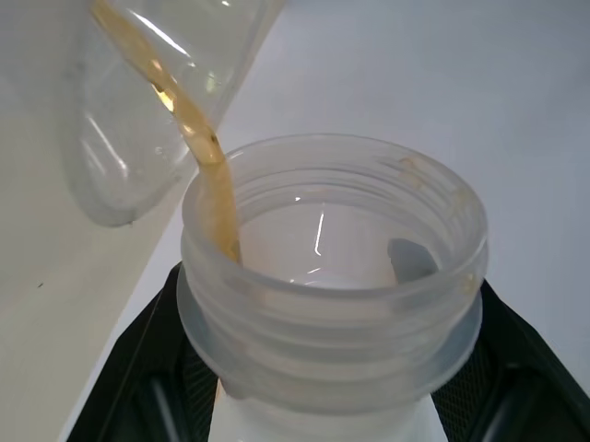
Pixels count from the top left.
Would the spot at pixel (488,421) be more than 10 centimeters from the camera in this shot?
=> no
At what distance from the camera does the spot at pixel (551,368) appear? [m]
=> approximately 0.062 meters
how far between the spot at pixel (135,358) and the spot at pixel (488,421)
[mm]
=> approximately 63 millimeters
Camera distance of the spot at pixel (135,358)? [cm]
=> approximately 6.2 centimeters
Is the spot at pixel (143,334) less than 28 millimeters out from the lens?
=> no
